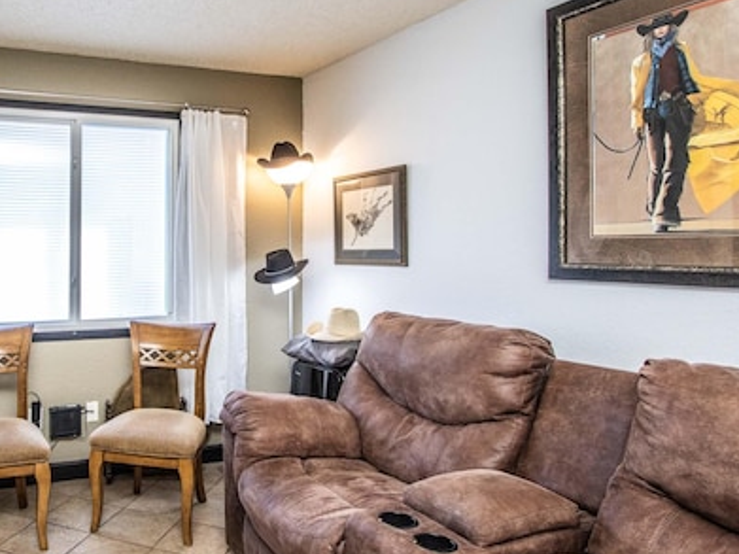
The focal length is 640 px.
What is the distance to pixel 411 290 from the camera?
3.39m

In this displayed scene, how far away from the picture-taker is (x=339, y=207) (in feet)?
13.0

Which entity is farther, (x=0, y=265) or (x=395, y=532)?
(x=0, y=265)

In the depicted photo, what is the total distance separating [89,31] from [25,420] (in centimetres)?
207

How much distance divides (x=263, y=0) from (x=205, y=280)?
169 centimetres

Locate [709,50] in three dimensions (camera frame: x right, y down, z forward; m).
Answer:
(1.04, -0.70, 2.16)

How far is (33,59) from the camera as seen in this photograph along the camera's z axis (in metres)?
3.51

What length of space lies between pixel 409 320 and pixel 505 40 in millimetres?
1274

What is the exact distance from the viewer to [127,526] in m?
3.02

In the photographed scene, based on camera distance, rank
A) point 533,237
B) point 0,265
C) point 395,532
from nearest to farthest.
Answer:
1. point 395,532
2. point 533,237
3. point 0,265

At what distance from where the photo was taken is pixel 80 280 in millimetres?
3689

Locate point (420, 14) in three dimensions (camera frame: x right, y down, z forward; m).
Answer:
(0.24, -1.29, 3.25)

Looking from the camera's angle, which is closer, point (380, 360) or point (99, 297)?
point (380, 360)

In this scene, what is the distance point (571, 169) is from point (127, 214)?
260 centimetres

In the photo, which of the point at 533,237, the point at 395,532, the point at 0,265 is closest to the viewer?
the point at 395,532

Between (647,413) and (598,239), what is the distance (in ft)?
2.52

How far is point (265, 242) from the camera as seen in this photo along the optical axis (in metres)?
4.26

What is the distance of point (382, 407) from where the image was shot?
2779 mm

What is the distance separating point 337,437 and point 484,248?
1.07 metres

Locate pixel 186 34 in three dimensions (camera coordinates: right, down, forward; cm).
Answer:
(-100, -131, 339)

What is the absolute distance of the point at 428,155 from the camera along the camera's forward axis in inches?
129

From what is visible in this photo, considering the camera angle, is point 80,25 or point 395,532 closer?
point 395,532

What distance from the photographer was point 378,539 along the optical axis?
1860mm
